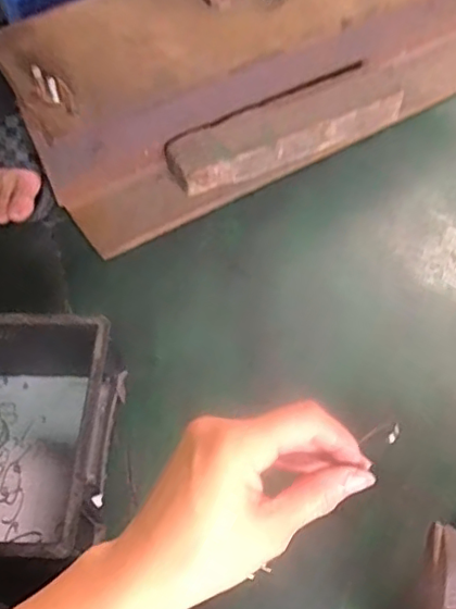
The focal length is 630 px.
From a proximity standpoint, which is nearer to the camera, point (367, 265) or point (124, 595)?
point (124, 595)

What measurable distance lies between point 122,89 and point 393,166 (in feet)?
1.37

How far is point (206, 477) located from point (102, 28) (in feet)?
2.31

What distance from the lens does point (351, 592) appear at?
24.17 inches

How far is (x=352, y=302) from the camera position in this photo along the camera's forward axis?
830 mm

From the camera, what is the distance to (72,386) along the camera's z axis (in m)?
0.74

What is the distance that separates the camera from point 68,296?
858 mm

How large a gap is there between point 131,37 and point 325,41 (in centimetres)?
23.0

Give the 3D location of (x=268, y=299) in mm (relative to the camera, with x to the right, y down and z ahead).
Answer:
(54, -4, 845)

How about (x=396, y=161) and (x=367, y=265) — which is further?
(x=396, y=161)

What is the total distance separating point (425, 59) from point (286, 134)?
32.9 cm

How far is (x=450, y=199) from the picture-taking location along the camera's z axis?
922 mm

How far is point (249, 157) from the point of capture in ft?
2.97

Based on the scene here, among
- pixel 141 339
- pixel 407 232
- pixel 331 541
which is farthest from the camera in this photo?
pixel 407 232

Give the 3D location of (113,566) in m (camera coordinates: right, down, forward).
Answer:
(-0.050, 0.113, 0.264)

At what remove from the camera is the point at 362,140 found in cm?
99.5

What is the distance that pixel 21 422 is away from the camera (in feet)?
2.39

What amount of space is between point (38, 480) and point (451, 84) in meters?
0.88

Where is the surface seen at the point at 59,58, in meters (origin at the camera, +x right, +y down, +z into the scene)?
(-0.191, -0.275, 0.793)

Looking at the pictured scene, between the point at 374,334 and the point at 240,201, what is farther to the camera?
the point at 240,201

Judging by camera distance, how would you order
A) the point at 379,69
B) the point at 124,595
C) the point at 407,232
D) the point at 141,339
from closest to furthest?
the point at 124,595
the point at 141,339
the point at 407,232
the point at 379,69

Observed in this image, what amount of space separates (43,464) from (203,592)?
0.49 metres

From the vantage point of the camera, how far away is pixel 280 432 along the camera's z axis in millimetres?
273
